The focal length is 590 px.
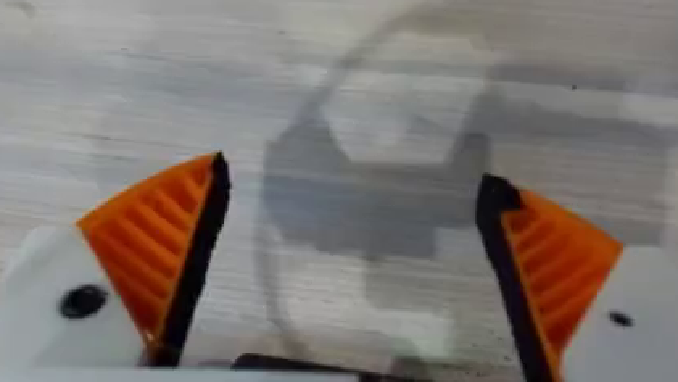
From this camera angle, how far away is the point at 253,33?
0.273 m

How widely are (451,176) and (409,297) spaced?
6.4 centimetres

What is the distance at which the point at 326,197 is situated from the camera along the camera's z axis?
0.945ft

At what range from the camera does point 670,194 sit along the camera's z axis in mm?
261

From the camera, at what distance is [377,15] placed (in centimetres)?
26.2

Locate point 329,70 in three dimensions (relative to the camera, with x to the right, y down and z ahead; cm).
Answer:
(-0.5, -5.7, 27.2)

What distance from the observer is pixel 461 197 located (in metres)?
0.277

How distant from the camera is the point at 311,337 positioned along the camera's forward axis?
0.308 m

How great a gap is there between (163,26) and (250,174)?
83mm

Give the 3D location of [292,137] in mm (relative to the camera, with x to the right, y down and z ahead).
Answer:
(-22, -26, 283)

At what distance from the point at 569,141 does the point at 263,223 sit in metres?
0.150

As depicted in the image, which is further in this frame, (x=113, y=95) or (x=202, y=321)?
(x=202, y=321)

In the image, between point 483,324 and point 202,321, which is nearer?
point 483,324

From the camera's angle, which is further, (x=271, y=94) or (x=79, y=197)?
(x=79, y=197)

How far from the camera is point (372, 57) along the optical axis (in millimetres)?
267

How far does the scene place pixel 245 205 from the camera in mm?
296

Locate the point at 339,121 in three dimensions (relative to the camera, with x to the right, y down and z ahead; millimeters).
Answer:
(0, -33, 277)

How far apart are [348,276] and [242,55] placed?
0.393 ft

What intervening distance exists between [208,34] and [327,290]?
0.139 m

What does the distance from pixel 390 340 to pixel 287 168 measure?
101 mm

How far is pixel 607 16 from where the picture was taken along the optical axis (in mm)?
247
